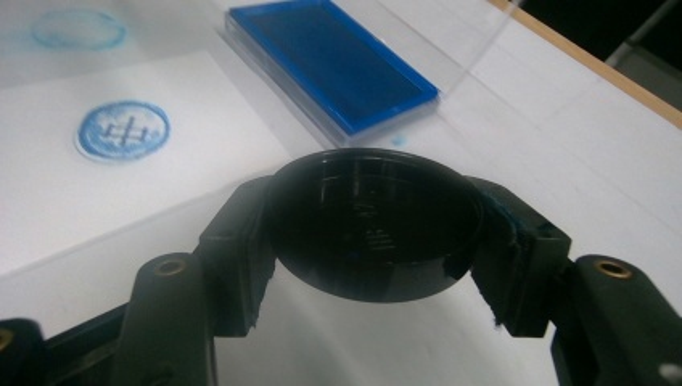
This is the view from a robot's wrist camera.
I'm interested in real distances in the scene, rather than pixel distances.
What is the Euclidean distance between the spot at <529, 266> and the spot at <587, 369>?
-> 1.9 centimeters.
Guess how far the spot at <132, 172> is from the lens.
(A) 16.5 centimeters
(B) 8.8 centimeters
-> A
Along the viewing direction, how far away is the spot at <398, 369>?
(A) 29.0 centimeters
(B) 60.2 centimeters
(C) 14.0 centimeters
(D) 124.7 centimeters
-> C
